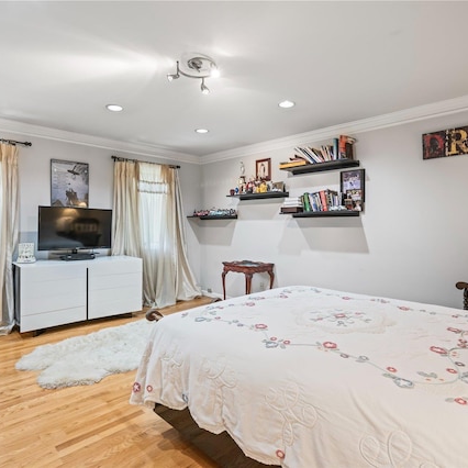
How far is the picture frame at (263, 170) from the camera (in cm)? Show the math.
Edge pixels: (263, 158), (263, 180)
Physical span ≈ 32.2 cm
Span in the image = 180 - 158 = 22 px
Focal length ≈ 330 px
Distance = focal length · physical span / span in the image = 330 · 32.2 / 22 = 483.0 cm
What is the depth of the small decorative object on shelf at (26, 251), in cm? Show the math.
Edge pixels: (26, 242), (26, 263)
Physical span ≈ 24.2 cm
Span in the image = 263 - 242 = 21 px
Distance = focal length · physical span / span in the image = 330 · 24.2 / 21 = 380.3 cm
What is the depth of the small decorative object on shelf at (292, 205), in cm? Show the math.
Edge pixels: (280, 207), (302, 207)
Physical span ≈ 28.8 cm
Span in the image = 302 - 280 = 22 px
Distance = focal length · physical span / span in the image = 330 · 28.8 / 22 = 432.0 cm
